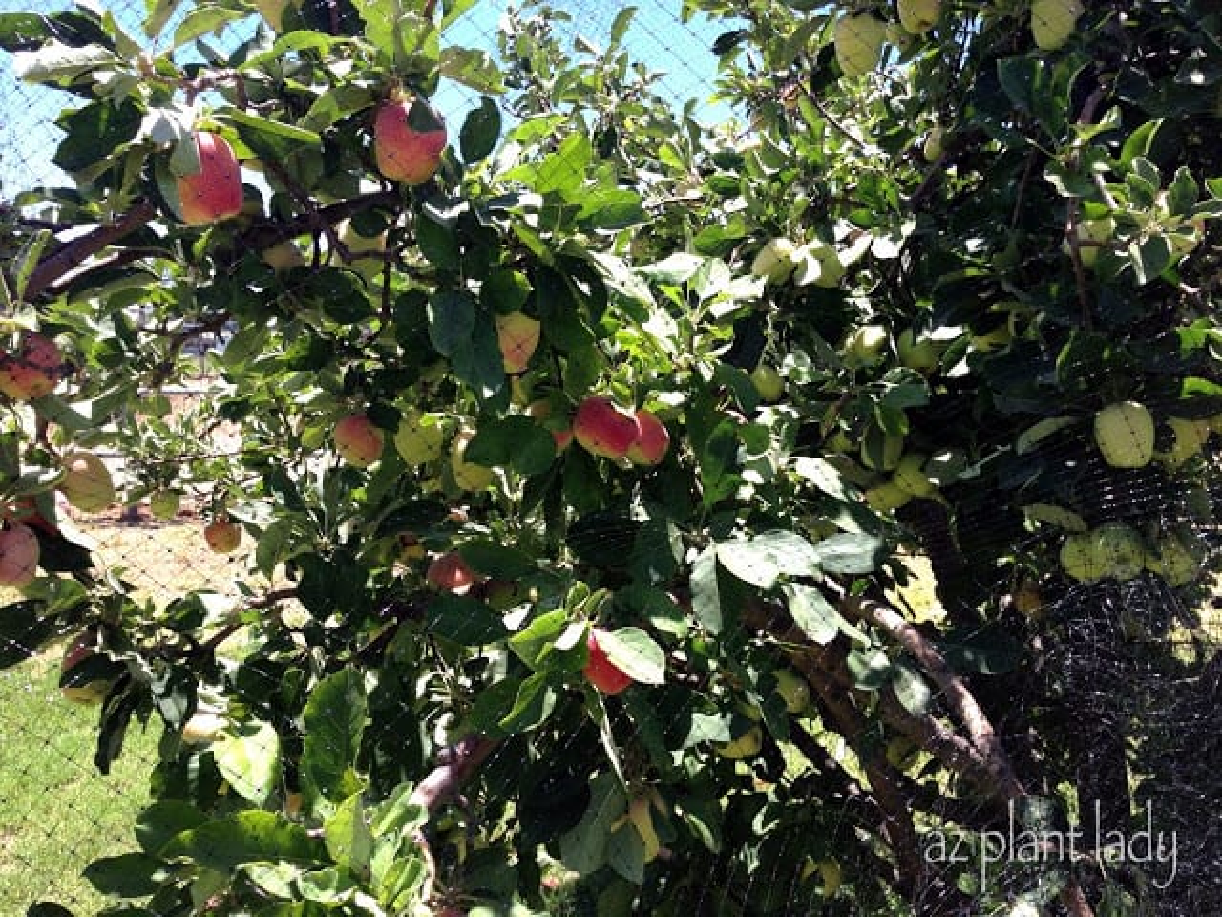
Prompt: Check if the wooden branch located at (946, 686) is closer to camera than the green leaf located at (245, 841). Write 1 for yes and 0 for no.
Response: 0

Prompt: How far off is the red apple located at (210, 182) from whoever took this picture, in cm? Answer in a sentence.
Response: From the lens, the red apple located at (210, 182) is about 106.1 cm away.

Prompt: Please tell me whether point (856, 522) or point (411, 94) is farther from the camera. Answer in a sentence.
Response: Of point (856, 522) and point (411, 94), the more remote from the camera is point (856, 522).

Prompt: Distance from camera: which is greater, point (409, 60) or point (1114, 702)? Answer in a sentence.
Response: Comparing point (409, 60) with point (1114, 702), the object at greater depth is point (1114, 702).

Prompt: Straight-line distance, the green leaf located at (245, 841) to the red apple located at (210, 182), in cm? Answer in a sentence.
Response: The green leaf located at (245, 841) and the red apple located at (210, 182) are 42.6 cm apart.

Prompt: How far is point (1114, 702) from the wooden branch located at (946, 686), in cm? Answer in a sentence.
Response: Measured point to point, point (1114, 702) and the wooden branch located at (946, 686) are 21.0 cm apart.

